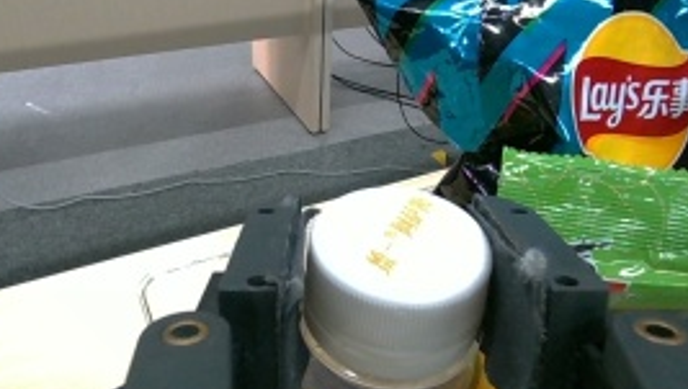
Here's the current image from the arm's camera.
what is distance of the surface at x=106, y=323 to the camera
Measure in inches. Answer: Around 11.7 in.
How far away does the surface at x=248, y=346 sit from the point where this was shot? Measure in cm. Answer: Around 7.7 cm.
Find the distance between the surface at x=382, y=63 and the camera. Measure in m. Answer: Around 2.174 m.
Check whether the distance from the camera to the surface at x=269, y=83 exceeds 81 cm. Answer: Yes.
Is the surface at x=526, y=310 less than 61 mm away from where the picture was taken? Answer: No.
